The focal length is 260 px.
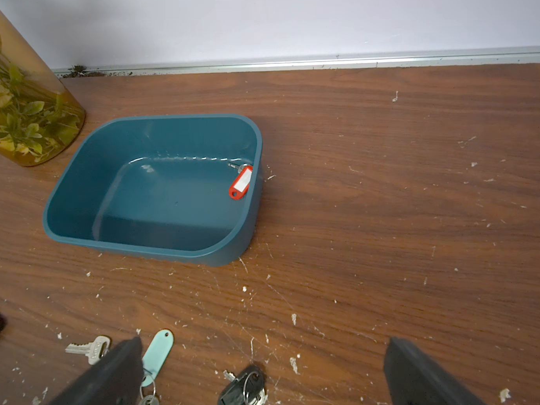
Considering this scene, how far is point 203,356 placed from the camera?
258mm

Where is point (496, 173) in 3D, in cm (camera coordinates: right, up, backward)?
(24.8, 3.0, -31.1)

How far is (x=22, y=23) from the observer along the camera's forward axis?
492mm

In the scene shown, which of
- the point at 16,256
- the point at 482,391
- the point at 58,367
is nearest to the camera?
the point at 482,391

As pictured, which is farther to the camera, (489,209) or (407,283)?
(489,209)

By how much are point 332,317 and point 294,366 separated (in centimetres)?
5.5

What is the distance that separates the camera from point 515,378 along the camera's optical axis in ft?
0.726

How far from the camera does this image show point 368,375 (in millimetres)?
233

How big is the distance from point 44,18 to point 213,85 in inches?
13.79

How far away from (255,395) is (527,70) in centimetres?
50.3

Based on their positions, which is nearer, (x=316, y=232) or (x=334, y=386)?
(x=334, y=386)

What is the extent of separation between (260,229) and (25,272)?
0.336 m

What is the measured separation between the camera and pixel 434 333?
0.796 feet

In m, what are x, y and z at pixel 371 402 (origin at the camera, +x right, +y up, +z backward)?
(0.083, -0.154, -0.224)

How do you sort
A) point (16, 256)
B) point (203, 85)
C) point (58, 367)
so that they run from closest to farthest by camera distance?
point (58, 367)
point (16, 256)
point (203, 85)

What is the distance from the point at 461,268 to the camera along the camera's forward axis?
0.875ft

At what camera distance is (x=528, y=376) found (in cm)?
22.1

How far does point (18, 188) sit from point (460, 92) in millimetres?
711

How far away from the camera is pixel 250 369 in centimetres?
24.3

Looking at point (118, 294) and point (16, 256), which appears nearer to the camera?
point (118, 294)

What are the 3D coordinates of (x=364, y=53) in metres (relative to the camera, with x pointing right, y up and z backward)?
(0.146, 0.217, -0.427)

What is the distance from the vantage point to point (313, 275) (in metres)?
0.281

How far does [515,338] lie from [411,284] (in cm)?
8.1
